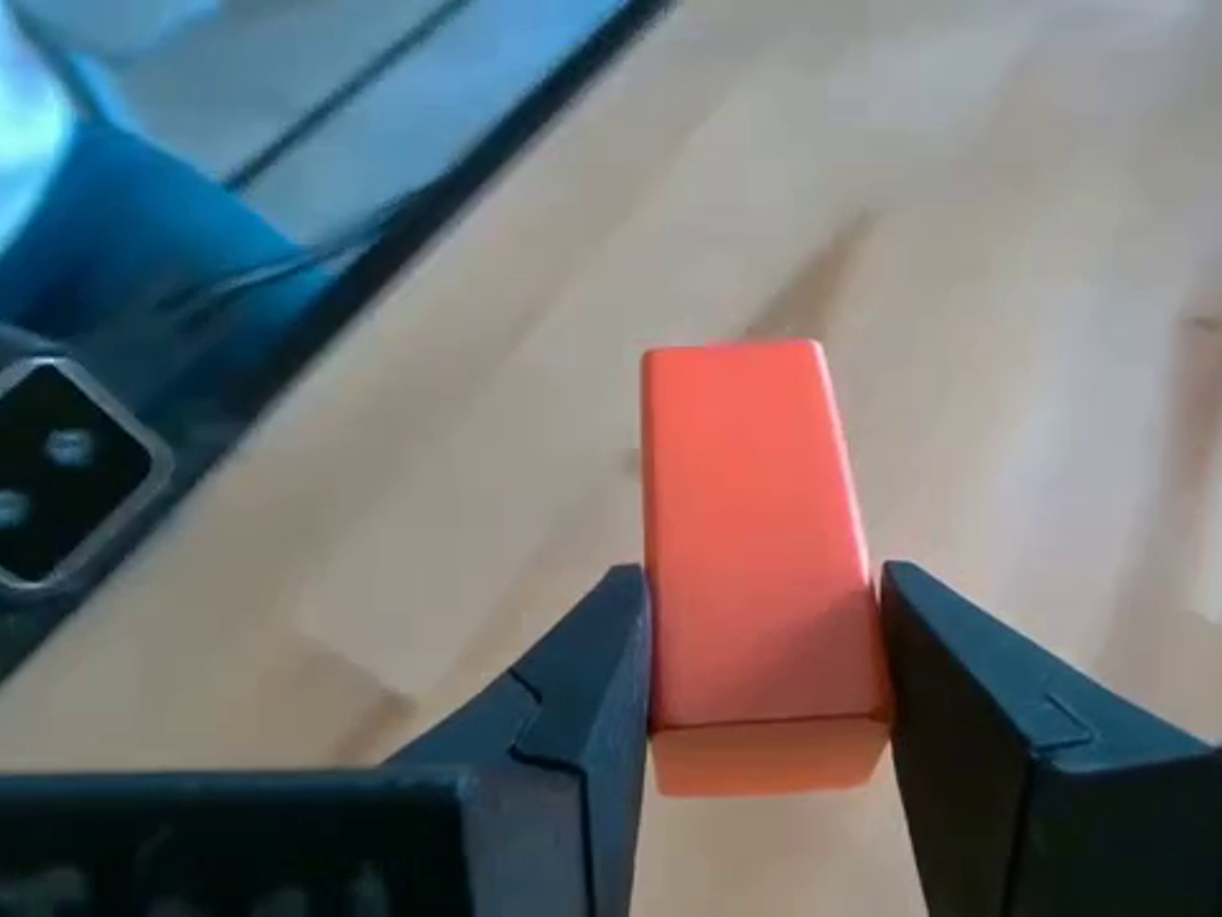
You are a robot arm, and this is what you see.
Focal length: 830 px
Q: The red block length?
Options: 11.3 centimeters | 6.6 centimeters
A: 6.6 centimeters
